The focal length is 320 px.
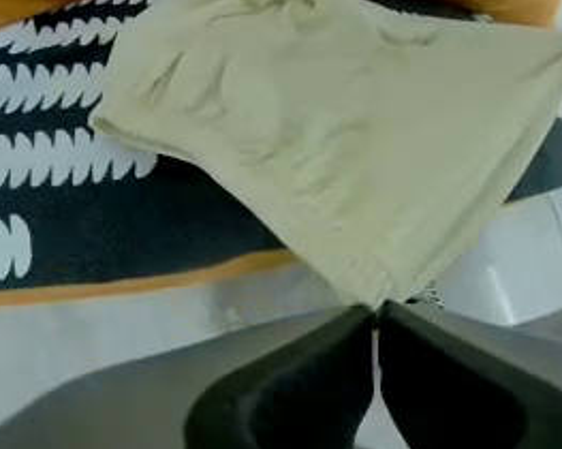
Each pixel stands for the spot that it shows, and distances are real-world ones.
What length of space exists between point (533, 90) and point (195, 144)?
0.308m

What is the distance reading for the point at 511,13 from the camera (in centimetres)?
42.6

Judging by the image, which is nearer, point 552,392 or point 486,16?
point 552,392

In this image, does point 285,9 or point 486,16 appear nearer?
point 285,9

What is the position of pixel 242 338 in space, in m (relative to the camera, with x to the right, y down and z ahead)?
(-0.011, 0.031, 0.091)

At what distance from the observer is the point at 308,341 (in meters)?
0.088

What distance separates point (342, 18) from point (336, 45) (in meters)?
0.045

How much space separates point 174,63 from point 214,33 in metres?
0.053

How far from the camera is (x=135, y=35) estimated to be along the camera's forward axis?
0.255 m

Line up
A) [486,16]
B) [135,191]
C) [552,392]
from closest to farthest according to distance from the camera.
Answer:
[552,392], [135,191], [486,16]

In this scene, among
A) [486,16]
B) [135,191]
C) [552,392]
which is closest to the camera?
[552,392]

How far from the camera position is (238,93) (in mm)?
268

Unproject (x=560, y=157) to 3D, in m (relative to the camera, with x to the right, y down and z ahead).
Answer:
(0.481, -0.098, 0.416)

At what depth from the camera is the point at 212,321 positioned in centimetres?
59.6

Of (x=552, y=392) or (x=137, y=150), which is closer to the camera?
(x=552, y=392)

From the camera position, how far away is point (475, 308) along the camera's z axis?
0.725m

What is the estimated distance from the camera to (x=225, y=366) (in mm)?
77

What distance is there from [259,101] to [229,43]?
0.230 feet

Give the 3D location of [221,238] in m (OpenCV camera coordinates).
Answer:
(-0.048, 0.011, 0.269)

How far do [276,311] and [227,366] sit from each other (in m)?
0.550

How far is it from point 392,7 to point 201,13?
11.63 inches

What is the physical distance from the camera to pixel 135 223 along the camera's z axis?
254mm

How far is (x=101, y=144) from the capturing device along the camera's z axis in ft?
0.839
